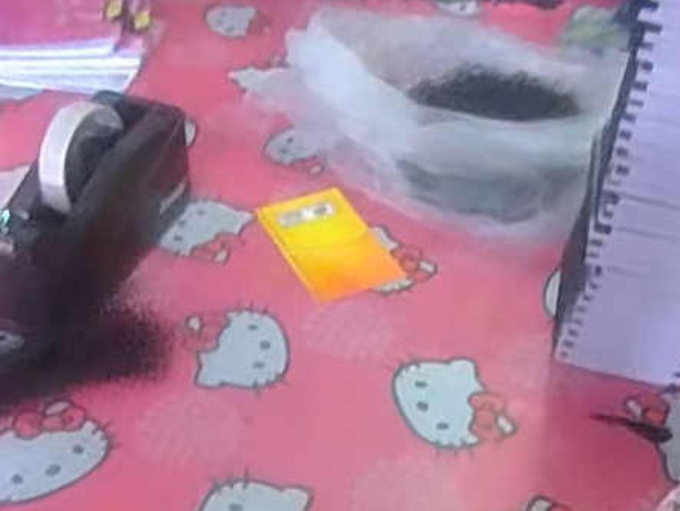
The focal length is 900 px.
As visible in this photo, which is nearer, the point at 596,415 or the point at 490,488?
the point at 490,488

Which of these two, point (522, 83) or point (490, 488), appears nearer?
point (490, 488)

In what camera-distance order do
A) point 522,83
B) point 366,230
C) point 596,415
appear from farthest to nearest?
point 522,83 > point 366,230 > point 596,415

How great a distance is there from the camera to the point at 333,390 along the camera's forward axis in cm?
62.0

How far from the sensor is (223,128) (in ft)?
2.872

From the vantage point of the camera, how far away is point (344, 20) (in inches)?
35.12

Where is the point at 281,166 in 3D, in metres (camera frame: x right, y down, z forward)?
(-0.054, -0.082, 0.842)

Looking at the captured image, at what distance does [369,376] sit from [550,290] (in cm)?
17.6

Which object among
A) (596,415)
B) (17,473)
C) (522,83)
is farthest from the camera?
(522,83)

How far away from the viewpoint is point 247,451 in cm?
57.4

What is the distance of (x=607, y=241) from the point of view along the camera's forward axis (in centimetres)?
58.2

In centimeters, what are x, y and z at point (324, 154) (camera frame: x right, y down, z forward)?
(-1.4, -9.1, 81.8)

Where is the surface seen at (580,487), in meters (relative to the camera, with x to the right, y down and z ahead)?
(0.154, 0.148, 0.563)

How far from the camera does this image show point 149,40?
3.357 ft

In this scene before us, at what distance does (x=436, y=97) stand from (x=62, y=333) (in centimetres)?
44.0

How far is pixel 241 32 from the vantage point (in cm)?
106.8

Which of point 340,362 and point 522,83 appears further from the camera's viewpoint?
point 522,83

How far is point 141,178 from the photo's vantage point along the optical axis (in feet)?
2.234

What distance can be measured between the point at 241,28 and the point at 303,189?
33.7 centimetres

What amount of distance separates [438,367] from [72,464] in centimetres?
25.7

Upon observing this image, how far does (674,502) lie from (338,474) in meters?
0.227

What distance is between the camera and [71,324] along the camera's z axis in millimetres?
633

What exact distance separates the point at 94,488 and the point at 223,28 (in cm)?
65.9
